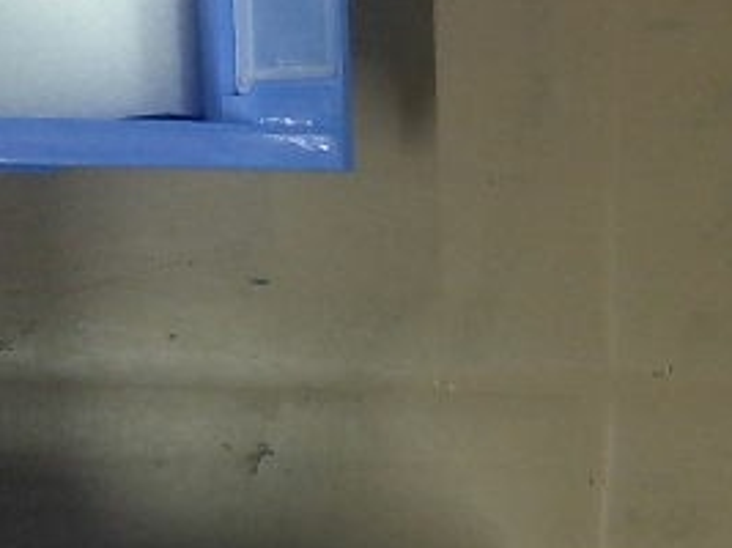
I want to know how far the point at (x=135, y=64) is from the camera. Its depth is about 42.5 centimetres.
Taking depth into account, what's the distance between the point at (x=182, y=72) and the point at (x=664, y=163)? Straight line: 15.8 centimetres.
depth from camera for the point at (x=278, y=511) Roughly 45.1 centimetres.
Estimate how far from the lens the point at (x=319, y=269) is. Roughly 44.4 centimetres.
